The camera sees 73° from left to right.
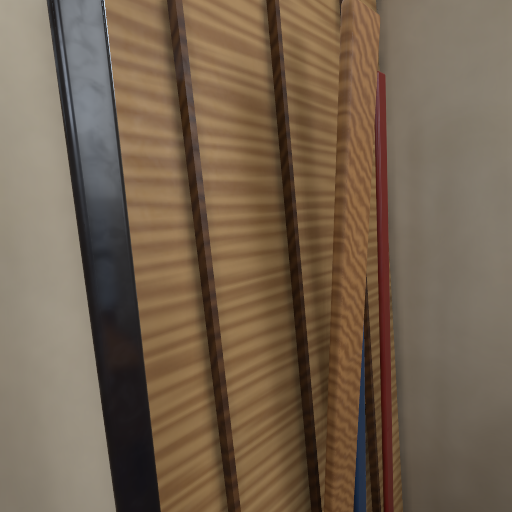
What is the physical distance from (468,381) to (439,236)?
545 millimetres

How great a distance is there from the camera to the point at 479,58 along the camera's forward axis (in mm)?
1108

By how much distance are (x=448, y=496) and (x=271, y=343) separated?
1.143 meters

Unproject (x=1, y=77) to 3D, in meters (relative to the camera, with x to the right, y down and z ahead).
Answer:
(-0.423, -0.297, 0.577)

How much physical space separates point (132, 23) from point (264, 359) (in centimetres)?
78.7

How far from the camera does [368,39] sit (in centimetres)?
71.0

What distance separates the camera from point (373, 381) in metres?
1.336

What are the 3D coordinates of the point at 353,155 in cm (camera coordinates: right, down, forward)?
(20.5, -21.1, 73.0)

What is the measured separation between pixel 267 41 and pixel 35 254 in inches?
29.33

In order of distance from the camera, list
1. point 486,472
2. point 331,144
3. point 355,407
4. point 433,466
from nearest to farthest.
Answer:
point 355,407 → point 331,144 → point 486,472 → point 433,466

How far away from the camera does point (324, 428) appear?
110.5 cm

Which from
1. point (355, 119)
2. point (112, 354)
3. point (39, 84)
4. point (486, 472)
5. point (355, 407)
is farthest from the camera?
point (486, 472)

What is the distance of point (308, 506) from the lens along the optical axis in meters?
1.052

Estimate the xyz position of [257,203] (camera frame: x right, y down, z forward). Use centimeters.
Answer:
(0.4, -13.3, 87.8)

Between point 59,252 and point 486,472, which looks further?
point 486,472

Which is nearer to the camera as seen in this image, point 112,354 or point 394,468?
point 112,354

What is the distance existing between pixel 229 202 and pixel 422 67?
940 mm

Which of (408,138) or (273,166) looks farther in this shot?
(408,138)

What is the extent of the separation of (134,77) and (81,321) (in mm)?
472

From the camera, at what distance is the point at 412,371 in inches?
56.08

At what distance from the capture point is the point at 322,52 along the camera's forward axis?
106.5 centimetres

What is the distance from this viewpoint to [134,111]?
0.647 meters

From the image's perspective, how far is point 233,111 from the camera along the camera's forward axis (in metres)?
0.817
